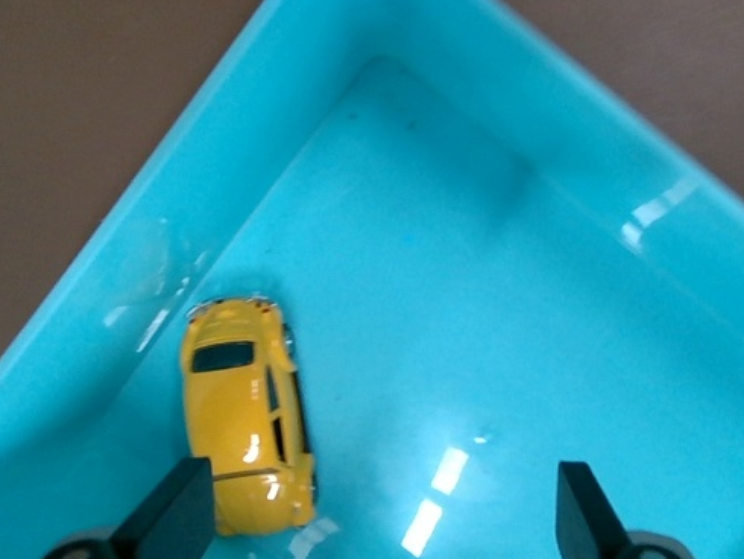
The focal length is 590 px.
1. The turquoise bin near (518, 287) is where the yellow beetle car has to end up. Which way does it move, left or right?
right
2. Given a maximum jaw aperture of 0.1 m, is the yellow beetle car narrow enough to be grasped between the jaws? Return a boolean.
true
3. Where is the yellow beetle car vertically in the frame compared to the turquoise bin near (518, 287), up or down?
down
